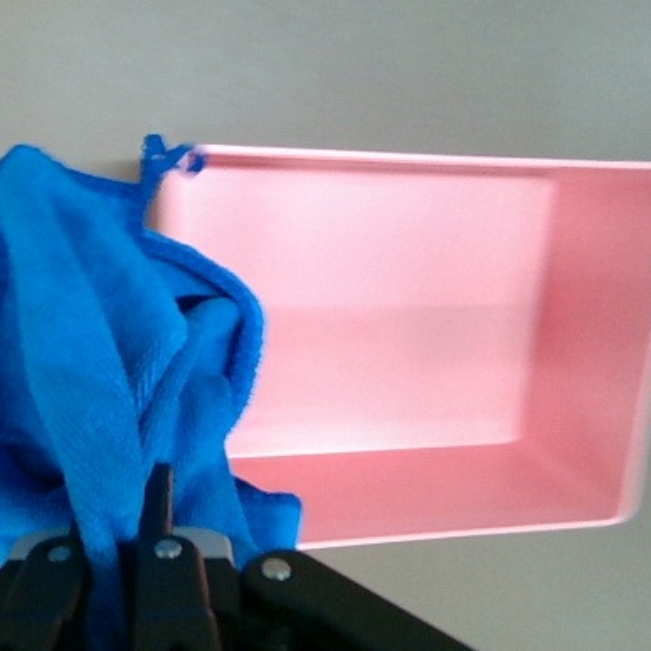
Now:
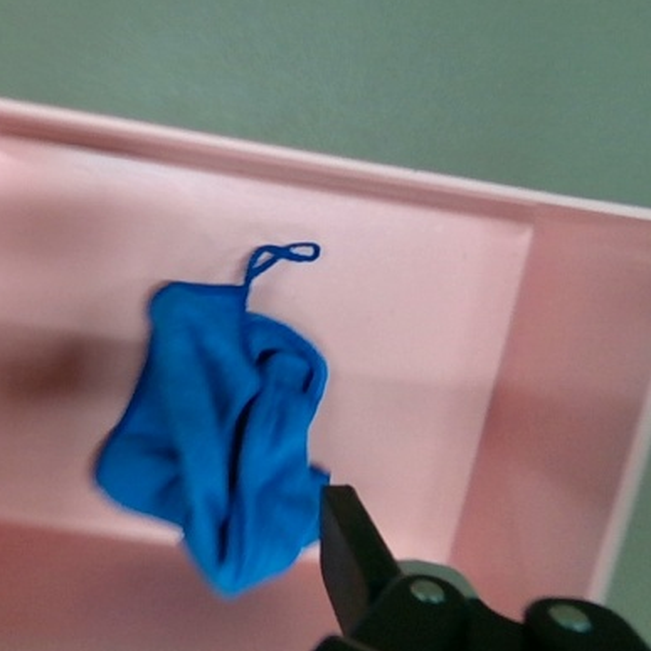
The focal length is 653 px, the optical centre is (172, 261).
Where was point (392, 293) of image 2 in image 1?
[461, 243]
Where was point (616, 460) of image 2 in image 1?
[643, 334]
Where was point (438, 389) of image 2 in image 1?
[497, 309]
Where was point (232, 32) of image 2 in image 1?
[334, 64]
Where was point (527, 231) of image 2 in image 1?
[549, 184]
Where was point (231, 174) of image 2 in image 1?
[342, 170]
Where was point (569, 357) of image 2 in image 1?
[596, 271]
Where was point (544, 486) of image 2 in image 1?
[589, 365]
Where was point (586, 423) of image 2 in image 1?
[616, 314]
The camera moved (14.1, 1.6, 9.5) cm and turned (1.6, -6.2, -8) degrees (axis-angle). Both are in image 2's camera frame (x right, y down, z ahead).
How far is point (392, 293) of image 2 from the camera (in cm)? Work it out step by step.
Same point in image 1: (461, 243)
Lens distortion: small
With the camera's turn undone = (461, 243) rotated by (-1.6, 6.2, 8) degrees = (548, 309)
Parallax in x = 548 - 392 = 156 px
Pixels from centre = 548 - 172 = 376 px
Depth = (focal length * move right - pixels from centre * move ahead) / parallax = (653 * 14.1 - 376 * 9.5) / 156 = (9207.3 - 3572) / 156 = 5635.3 / 156 = 36.1 cm
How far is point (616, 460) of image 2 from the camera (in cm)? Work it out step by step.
Same point in image 1: (643, 334)
Lens distortion: too large to triangulate
Depth by eye: about 28.6 cm
